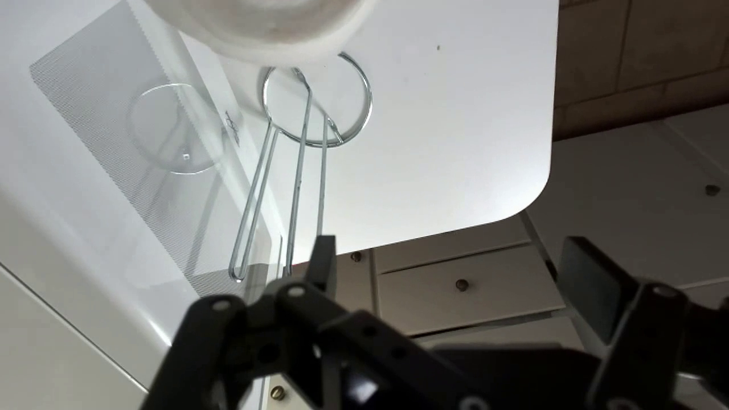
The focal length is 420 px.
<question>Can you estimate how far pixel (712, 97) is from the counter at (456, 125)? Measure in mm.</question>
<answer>~1251 mm.</answer>
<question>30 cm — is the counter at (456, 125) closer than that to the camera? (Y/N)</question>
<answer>N.</answer>
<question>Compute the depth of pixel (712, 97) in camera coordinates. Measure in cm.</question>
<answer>~129.0 cm.</answer>
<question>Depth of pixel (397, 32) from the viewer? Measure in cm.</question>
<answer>~44.1 cm.</answer>
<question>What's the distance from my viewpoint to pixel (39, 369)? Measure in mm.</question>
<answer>~258 mm.</answer>
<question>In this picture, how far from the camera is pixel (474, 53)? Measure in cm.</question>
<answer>~45.8 cm.</answer>
